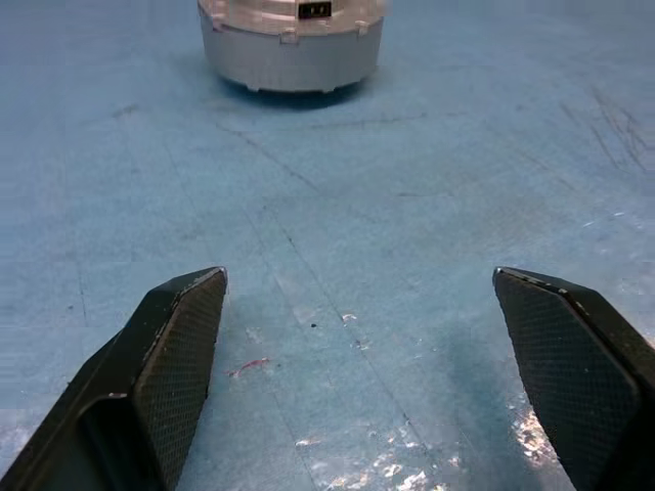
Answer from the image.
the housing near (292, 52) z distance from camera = 17.5 cm.
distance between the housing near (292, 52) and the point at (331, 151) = 4.7 cm.
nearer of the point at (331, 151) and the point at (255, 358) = The point at (255, 358).
